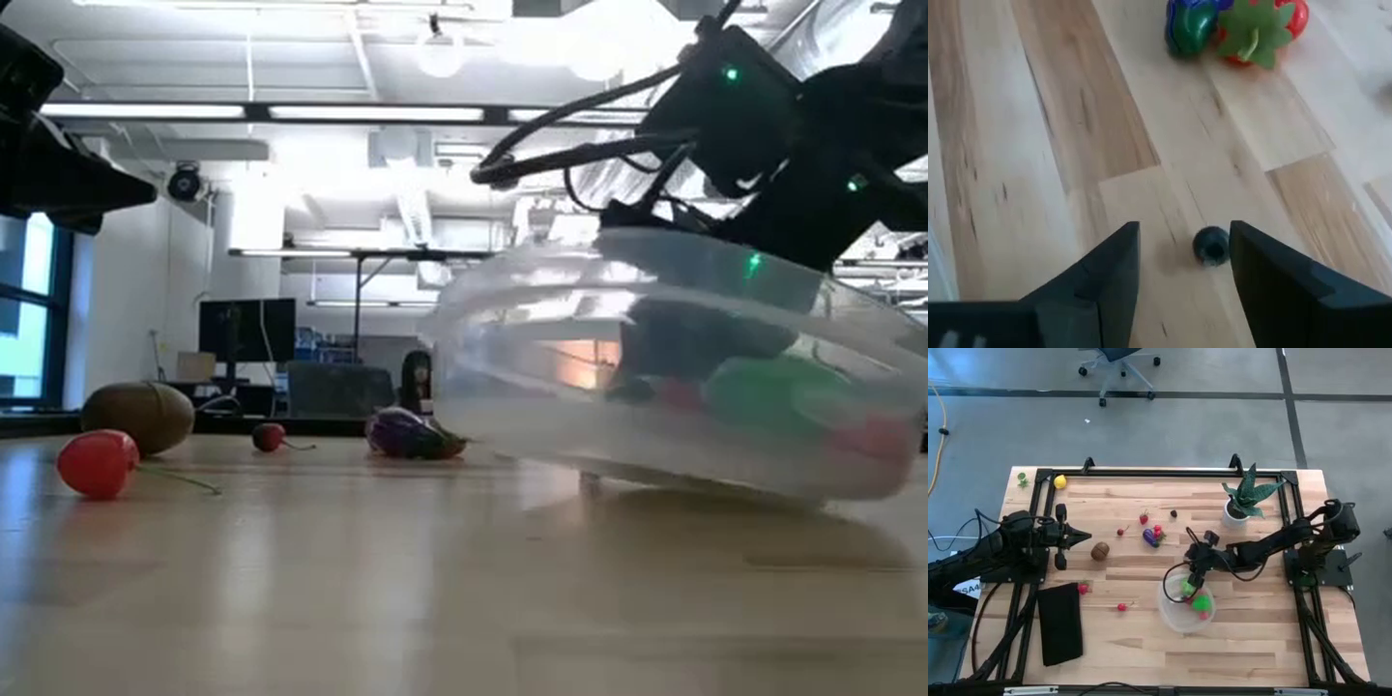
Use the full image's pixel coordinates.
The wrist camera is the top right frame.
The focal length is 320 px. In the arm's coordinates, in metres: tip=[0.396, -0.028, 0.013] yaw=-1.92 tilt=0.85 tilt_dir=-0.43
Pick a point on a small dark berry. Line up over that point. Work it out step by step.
Small dark berry: at (1211, 246)
Spot straight below the gripper: (1178, 252)
Error right in the image ≈ 0.011 m
Error up in the image ≈ 0.001 m
Image right, in the arm's axes = (cos(yaw), sin(yaw)) = (cos(-1.92), sin(-1.92)) = (-0.342, -0.940)
Image up, in the arm's axes = (-sin(yaw), cos(yaw)) = (0.940, -0.342)
Move = error right · image right + error up · image up = 0.011 · (-0.342, -0.940) + 0.001 · (0.940, -0.342) = (-0.003, -0.011) m
New position = tip + move = (0.396, -0.028) + (-0.003, -0.011) = (0.393, -0.039) m
Length of the move = √((-0.003)² + (-0.011)²) = 0.011 m
Already lined up (within 0.02 m)? 0.011 < 0.02, so yes
